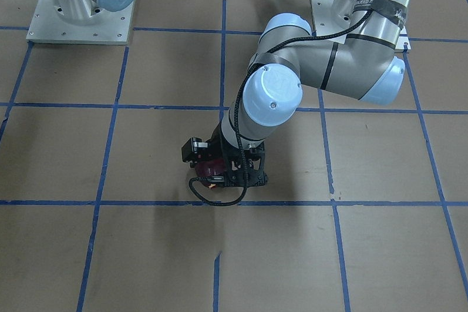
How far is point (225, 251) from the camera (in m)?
0.801
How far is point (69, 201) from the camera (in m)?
0.838
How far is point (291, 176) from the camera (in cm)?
89.4
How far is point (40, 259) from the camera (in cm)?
78.0
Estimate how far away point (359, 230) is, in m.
0.838
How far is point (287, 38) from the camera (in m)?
0.607
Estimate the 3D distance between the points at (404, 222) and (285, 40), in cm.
48.6
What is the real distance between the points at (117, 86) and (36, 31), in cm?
27.6
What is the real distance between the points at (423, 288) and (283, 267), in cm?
27.0
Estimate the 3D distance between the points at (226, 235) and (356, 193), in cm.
28.9
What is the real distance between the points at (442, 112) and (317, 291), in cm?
53.6
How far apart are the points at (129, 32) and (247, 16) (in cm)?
31.9
